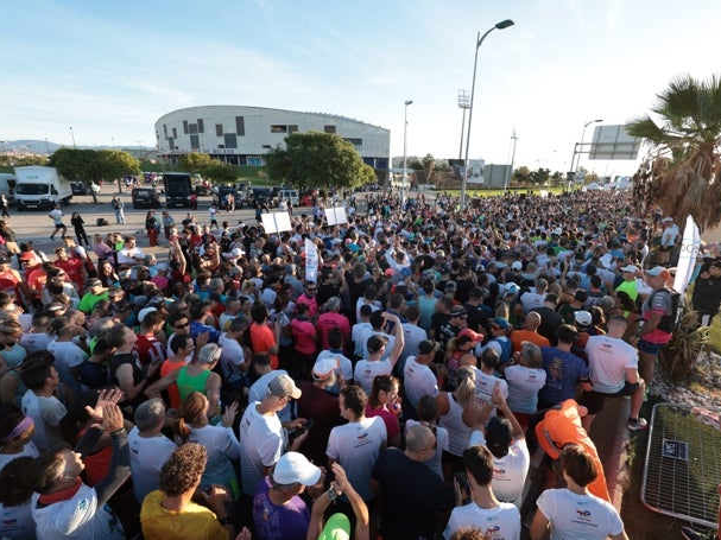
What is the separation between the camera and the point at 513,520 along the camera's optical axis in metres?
2.29

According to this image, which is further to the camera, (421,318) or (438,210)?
(438,210)

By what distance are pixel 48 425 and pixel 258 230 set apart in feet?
33.9

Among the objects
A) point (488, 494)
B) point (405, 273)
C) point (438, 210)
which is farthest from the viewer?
point (438, 210)

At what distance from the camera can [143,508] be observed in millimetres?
2265

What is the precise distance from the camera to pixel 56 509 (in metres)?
2.18

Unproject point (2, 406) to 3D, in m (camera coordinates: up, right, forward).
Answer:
(-1.10, -2.87, 2.99)

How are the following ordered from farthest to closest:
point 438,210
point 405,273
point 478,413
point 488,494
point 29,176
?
point 29,176 > point 438,210 > point 405,273 > point 478,413 > point 488,494

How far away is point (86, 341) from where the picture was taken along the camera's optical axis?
4826 millimetres

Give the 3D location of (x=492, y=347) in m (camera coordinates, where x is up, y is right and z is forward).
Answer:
(-0.92, 1.58, 4.36)

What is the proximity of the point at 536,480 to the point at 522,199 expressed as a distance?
30.9m

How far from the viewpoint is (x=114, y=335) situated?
3819 mm

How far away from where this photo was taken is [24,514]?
242 centimetres

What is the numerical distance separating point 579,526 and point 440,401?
1531 millimetres

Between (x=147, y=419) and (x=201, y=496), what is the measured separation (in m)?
0.68

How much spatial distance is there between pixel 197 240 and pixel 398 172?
72.5m

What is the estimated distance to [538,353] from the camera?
4.06 meters

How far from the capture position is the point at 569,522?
2371mm

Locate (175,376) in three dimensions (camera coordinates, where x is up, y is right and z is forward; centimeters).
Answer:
(-108, -187, 374)

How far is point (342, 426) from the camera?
3024 mm

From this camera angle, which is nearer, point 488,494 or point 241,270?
point 488,494

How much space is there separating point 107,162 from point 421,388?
143 ft

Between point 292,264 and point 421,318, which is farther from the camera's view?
point 292,264
